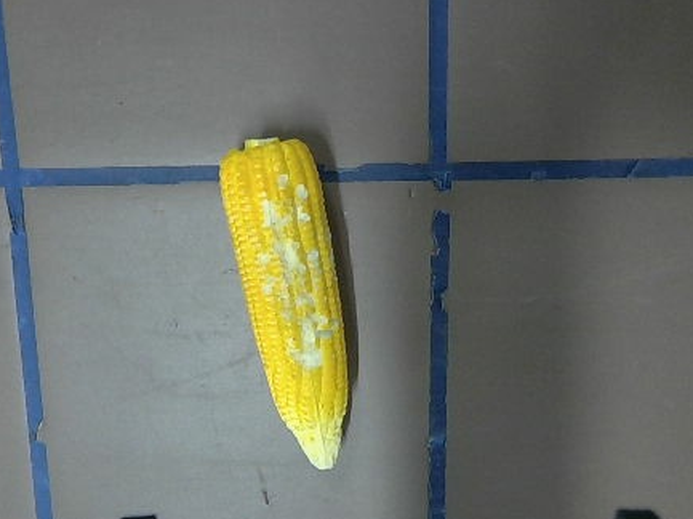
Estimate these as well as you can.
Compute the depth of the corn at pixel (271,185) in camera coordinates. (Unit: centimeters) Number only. 36.3
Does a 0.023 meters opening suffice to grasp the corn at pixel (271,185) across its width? no
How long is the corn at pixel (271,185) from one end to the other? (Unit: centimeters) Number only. 18.3
